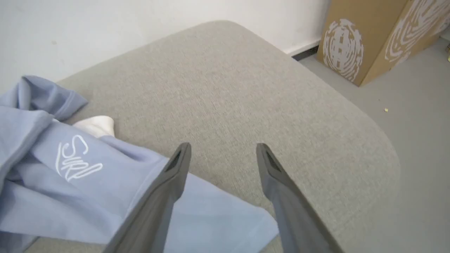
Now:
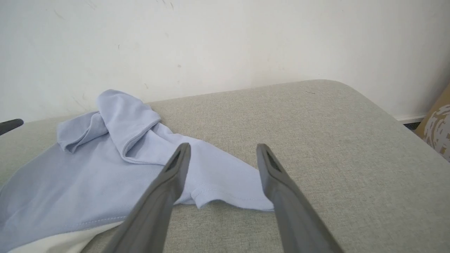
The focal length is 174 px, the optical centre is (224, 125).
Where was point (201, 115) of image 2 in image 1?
[82, 89]
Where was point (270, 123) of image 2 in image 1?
[148, 76]
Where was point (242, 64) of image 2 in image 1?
[129, 25]
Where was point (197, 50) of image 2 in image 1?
[69, 20]
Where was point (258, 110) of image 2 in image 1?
[140, 68]
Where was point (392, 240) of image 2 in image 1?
[235, 141]
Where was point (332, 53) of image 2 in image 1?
out of view
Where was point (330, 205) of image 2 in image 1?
[189, 130]
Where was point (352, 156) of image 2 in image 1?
[215, 85]
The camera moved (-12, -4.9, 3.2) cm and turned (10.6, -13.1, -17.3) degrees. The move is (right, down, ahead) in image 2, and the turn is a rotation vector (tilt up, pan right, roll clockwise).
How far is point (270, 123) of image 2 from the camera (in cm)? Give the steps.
Same point in image 1: (148, 76)
Lens distortion: small
With the camera's turn undone = (148, 76) rotated by (-10.6, 13.1, 17.3) degrees = (205, 98)
Parallax in x = 205 − 270 = -65 px
Pixels from centre = 205 − 224 = -19 px
Depth = (focal length × move right − pixels from centre × move ahead) / parallax = (174 × (-12) − (-19) × 3.2) / (-65) = (-2088 − (-60.8)) / (-65) = -2027.2 / (-65) = 31.2 cm
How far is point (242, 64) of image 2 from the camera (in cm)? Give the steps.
Same point in image 1: (129, 25)
Lens distortion: small
With the camera's turn undone = (129, 25) rotated by (-10.6, 13.1, 17.3) degrees = (204, 55)
Parallax in x = 204 − 242 = -38 px
Pixels from centre = 204 − 224 = -20 px
Depth = (focal length × move right − pixels from centre × move ahead) / parallax = (174 × (-12) − (-20) × 3.2) / (-38) = (-2088 − (-64)) / (-38) = -2024 / (-38) = 53.3 cm
